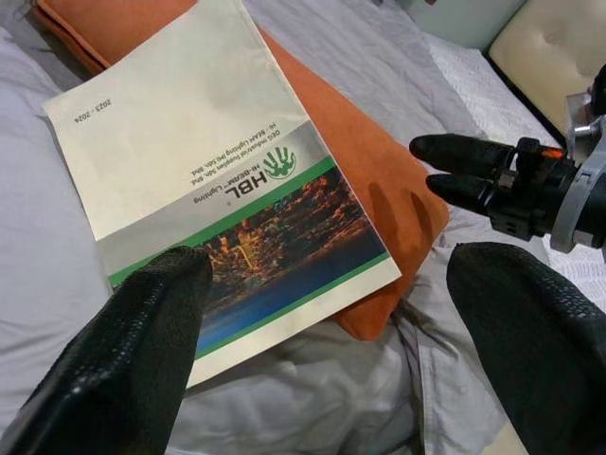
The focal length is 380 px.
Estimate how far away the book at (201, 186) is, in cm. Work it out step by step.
Real span ≈ 27.3 cm
Opposite edges: (126, 57), (289, 336)
Span in pixels = √((289 - 126)² + (336 - 57)²) = 323 px
Distance = focal length · real span / span in pixels = 380 · 27.3 / 323 = 32.1 cm
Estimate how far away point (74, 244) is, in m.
0.293
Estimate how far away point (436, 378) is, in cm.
39.1
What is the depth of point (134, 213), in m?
0.307
